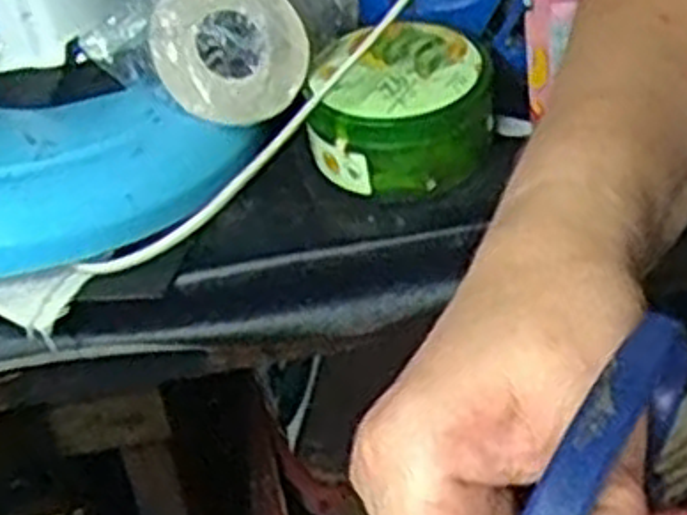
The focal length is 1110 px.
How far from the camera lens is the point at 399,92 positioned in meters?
0.582

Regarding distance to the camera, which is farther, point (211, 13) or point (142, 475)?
point (142, 475)

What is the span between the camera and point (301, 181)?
0.636 m

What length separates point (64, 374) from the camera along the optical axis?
23.54 inches

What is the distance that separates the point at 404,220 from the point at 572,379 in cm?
36.7

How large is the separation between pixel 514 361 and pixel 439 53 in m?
0.396

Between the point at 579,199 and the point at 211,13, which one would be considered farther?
the point at 211,13

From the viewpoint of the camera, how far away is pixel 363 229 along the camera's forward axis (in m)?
0.593

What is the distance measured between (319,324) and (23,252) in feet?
0.494

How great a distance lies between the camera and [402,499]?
23.2 cm

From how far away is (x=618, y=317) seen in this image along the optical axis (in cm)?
23.8

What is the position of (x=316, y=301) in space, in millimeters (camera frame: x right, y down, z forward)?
(-14, 23, 585)

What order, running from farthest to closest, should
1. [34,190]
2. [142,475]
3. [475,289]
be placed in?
1. [142,475]
2. [34,190]
3. [475,289]

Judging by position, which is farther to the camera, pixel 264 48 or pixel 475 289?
pixel 264 48

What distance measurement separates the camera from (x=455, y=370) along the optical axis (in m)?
0.239

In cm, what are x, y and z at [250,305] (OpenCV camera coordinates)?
(-4.8, 2.5, 58.6)

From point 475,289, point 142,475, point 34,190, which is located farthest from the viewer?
point 142,475

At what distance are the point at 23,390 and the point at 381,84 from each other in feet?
0.821

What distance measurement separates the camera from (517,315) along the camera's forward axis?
9.58 inches

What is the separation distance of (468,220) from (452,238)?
0.066 ft

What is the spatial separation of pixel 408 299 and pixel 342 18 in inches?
7.05

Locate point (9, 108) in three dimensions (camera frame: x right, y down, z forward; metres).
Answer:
(-0.181, -0.082, 0.626)

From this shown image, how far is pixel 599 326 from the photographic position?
0.775ft
